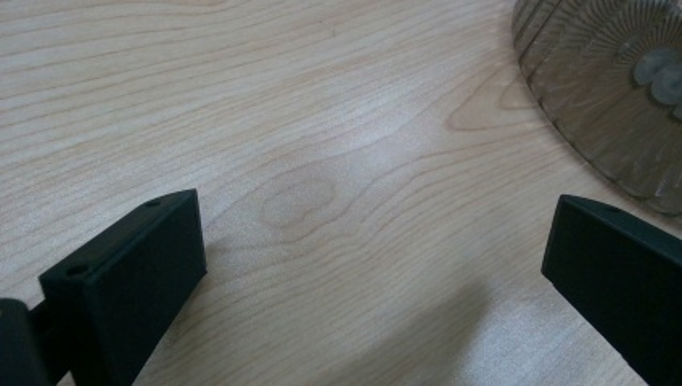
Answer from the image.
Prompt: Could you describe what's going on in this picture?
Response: Two dark gripper fingers reach in from the lower left and right, with an open gap between them. Below them is a pale surface with a wood-grain pattern, and part of a ribbed, see-through brownish object shows at the upper right. Nothing is being held between the fingers.

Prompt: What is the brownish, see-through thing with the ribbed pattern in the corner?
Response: It looks like a piece of ribbed glassware or clear plastic, such as a bowl or dish, though only part of it is visible.

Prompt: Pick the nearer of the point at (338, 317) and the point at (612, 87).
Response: The point at (338, 317) is in front.

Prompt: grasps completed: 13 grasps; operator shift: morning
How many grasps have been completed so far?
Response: 13 grasps

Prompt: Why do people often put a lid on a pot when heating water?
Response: A lid traps heat and steam, so the water comes to a boil faster.

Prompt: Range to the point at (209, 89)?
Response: 0.124 m.

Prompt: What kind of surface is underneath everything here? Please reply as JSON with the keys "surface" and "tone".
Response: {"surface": "wood-grain", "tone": "light"}

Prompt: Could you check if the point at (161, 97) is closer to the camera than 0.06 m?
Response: no

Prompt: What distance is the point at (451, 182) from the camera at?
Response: Estimated at 0.122 m.

